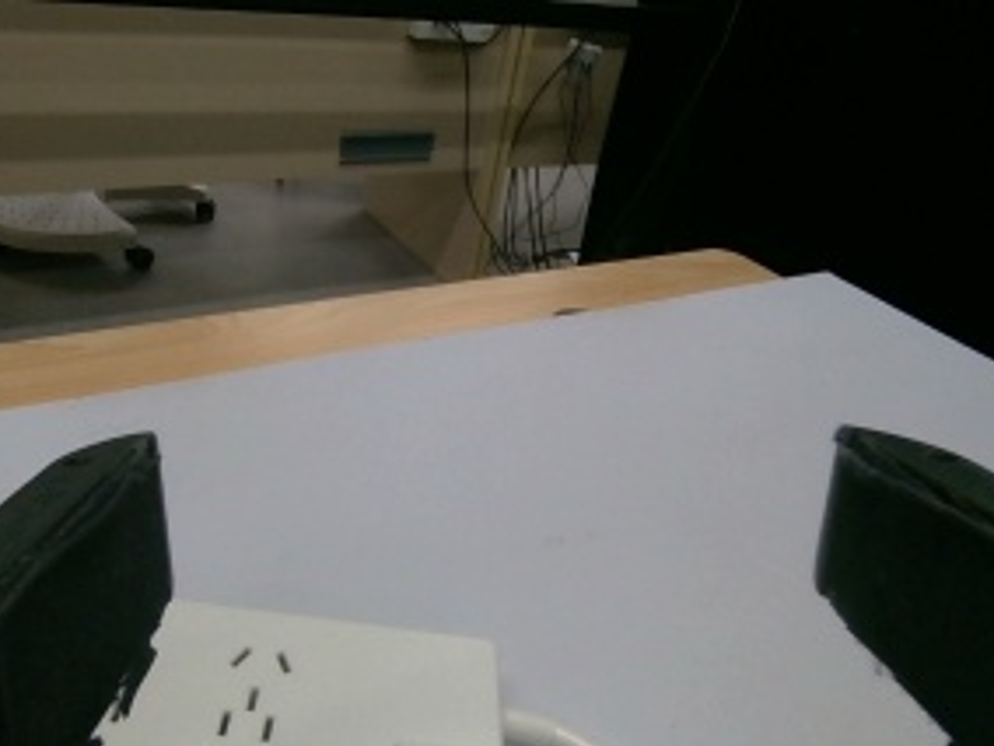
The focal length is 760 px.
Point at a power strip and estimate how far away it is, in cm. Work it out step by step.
Location: (309, 730)
Opposite edges: (124, 719), (498, 719)
Span in pixels = 498 − 124 = 374 px
True span ≈ 11.2 cm
Distance = focal length × true span ÷ span in pixels = 760 × 11.2 ÷ 374 = 22.8 cm
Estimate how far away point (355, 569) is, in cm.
31.0
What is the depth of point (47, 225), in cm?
165.8
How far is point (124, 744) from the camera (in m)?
0.213
